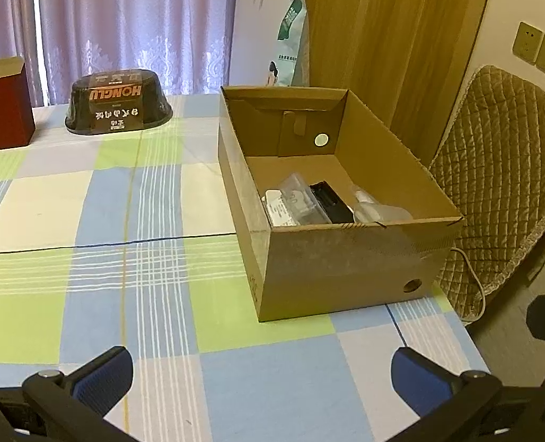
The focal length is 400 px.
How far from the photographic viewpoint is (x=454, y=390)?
0.09m

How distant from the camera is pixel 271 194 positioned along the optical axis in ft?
1.76

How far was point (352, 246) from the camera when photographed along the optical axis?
1.180ft

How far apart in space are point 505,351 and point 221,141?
0.87m

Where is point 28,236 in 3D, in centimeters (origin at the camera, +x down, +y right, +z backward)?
(1.4, -32.5, -45.8)

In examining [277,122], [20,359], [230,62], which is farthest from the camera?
[230,62]

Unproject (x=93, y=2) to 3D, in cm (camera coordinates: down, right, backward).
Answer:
(-89.0, -69.8, -129.1)

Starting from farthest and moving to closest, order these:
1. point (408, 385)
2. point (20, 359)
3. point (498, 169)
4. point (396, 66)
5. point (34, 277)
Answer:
point (396, 66), point (498, 169), point (34, 277), point (20, 359), point (408, 385)

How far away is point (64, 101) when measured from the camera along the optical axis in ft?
4.91

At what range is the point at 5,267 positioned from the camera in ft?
1.35

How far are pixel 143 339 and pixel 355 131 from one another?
0.44m

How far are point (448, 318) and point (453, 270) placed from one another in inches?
22.21

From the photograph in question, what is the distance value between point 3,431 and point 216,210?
1.608ft

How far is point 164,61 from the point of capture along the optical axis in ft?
5.03

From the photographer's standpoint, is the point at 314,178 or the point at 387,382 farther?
the point at 314,178

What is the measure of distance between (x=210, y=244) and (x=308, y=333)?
170 mm

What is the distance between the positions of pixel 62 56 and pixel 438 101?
55.83 inches

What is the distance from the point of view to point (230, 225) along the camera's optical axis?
1.711 feet

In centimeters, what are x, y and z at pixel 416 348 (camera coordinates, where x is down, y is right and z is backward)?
(13.7, 16.0, -40.0)

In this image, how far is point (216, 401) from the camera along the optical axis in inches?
13.01

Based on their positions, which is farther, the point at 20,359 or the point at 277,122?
the point at 277,122

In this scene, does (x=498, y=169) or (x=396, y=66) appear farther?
(x=396, y=66)

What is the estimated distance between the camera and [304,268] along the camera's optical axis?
365 mm
